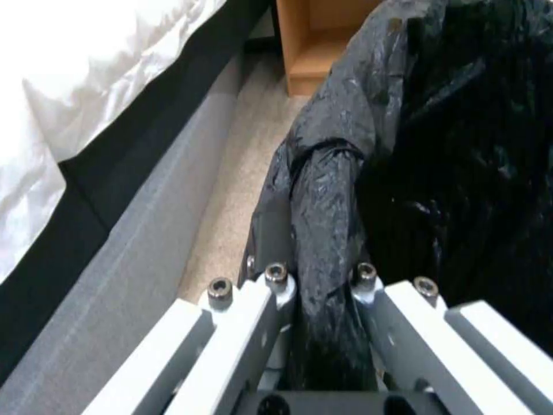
Camera distance of pixel (414, 52)?
A) 147 millimetres
B) 89 millimetres
C) 54 millimetres
D) 243 millimetres
Answer: A
Find the distance between pixel (133, 395) and the camera.
A) 62 millimetres
B) 126 millimetres
C) 530 millimetres
D) 259 millimetres
Answer: A
Can you estimate how far pixel (414, 52) is from pixel (133, 395)?
A) 85 millimetres
B) 164 millimetres
Answer: B
Report the point-to-point distance between pixel (88, 363) and pixel (157, 87).
A) 370 millimetres
B) 197 millimetres
Answer: A
From the camera, how far is pixel (157, 87)?
A) 536 millimetres
B) 894 millimetres
C) 1492 millimetres
D) 321 millimetres
Answer: A
Would you say pixel (88, 363) sits under 200 millimetres away from the camera?
A) Yes
B) No
Answer: B
hey which is further back, pixel (226, 46) or pixel (159, 98)
A) pixel (159, 98)
B) pixel (226, 46)
Answer: B
What depth does the camera see pixel (135, 46) at?
A) 429 millimetres
B) 203 millimetres
C) 904 millimetres
D) 1905 millimetres
Answer: A
